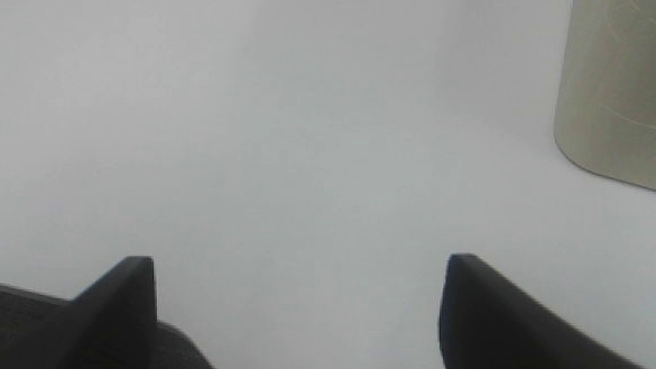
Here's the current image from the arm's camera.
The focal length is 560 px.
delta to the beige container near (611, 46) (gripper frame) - right: 168 millimeters / up: 17 millimeters / forward: 191 millimeters
